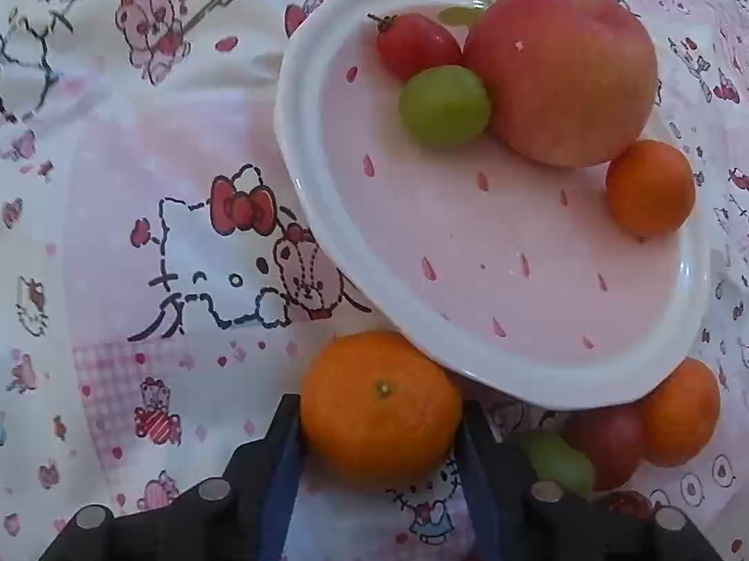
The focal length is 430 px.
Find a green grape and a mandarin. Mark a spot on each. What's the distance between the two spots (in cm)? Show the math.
Green grape: at (444, 105), depth ≈ 13.6 cm
Mandarin: at (380, 405), depth ≈ 9.9 cm
Offset in the image plane ≈ 9.5 cm
Depth offset = 13.6 − 9.9 = 3.7 cm
Distance = √(offset in the image plane² + depth offset²) = √(9.5² + 3.7²) = 10.2 cm
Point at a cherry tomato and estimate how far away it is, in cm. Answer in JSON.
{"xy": [416, 44], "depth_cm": 14.4}
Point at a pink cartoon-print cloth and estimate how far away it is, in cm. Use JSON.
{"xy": [99, 273], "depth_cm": 10.6}
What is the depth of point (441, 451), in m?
0.10
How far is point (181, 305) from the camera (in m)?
0.11
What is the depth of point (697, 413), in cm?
12.0
